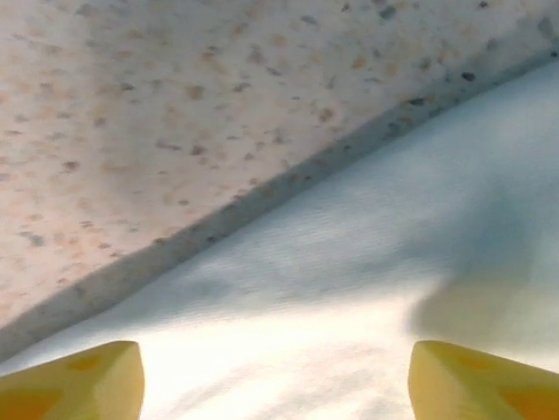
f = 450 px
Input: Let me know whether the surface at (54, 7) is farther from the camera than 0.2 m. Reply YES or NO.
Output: NO
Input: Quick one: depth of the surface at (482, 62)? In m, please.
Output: Around 0.081 m
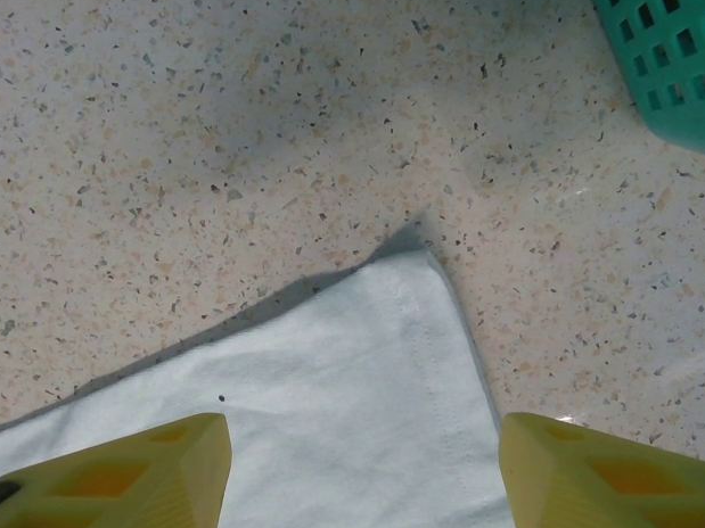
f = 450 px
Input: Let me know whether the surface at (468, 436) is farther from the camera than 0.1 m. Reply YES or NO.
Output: YES
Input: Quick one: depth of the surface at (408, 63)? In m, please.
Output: Around 0.148 m
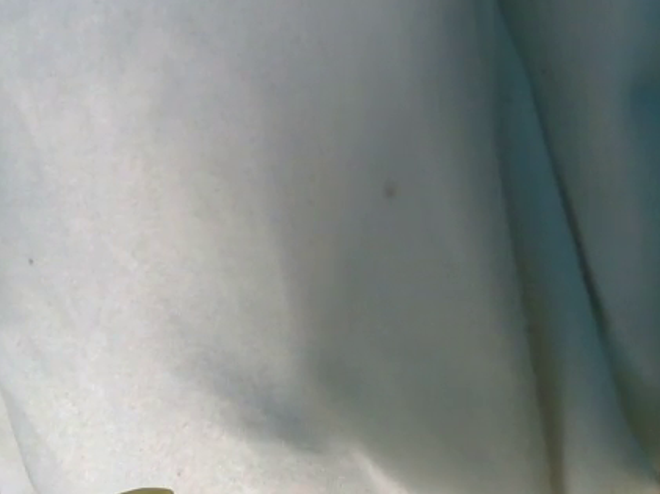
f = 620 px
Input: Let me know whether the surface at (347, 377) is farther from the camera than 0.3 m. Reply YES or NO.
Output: NO
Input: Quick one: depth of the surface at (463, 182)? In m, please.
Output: Around 0.091 m
